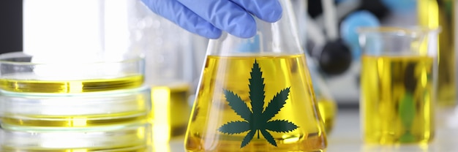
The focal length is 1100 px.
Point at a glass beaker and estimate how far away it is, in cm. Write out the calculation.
Position in the image: (398, 84)
Edge pixels: (396, 27), (398, 142)
Apparent span = √((398 − 396)² + (142 − 27)²) = 115 px
Real span ≈ 9.2 cm
Distance = focal length × real span ÷ apparent span = 1100 × 9.2 ÷ 115 = 88.0 cm
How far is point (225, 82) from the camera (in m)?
0.715
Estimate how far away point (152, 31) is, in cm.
95.4
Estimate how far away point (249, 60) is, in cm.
70.9
